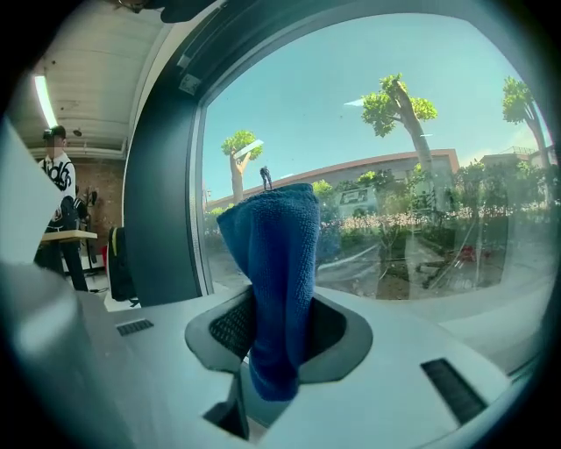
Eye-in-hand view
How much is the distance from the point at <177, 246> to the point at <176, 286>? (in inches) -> 2.9 in
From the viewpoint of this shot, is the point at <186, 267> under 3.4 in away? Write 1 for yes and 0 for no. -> 0
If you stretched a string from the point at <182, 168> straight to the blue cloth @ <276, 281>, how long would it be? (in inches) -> 10.8 in
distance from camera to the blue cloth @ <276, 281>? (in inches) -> 3.0 in
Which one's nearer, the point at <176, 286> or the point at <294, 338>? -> the point at <294, 338>
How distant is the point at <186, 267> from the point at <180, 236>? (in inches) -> 2.4 in
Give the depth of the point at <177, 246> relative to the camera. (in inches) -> 8.0 in
